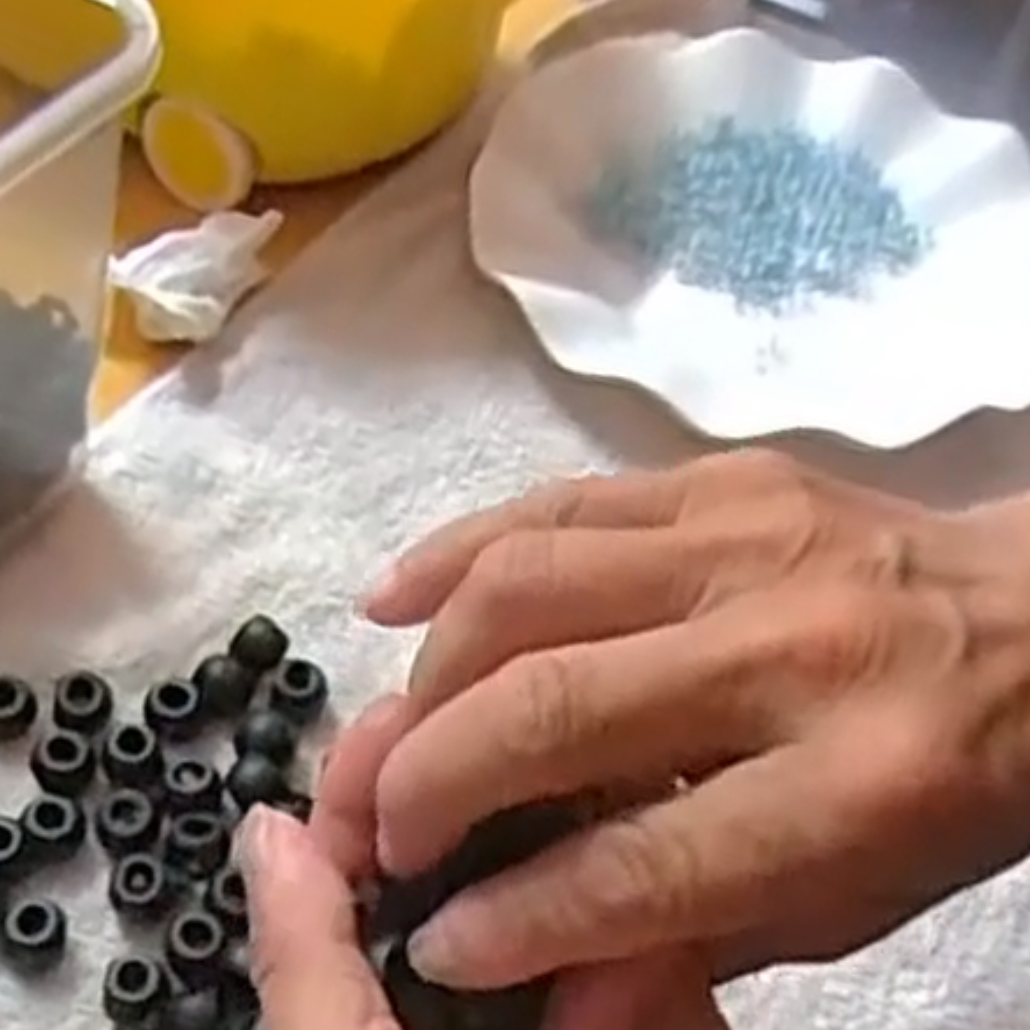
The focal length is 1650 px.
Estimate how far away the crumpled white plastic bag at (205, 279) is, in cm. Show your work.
Edges: (114, 297), (281, 214)
True span: about 5.6 cm
Span in the image = sqrt((281 - 114)^2 + (297 - 214)^2) = 186 px
Depth = focal length * true span / span in the image = 1650 * 5.6 / 186 = 49.7 cm
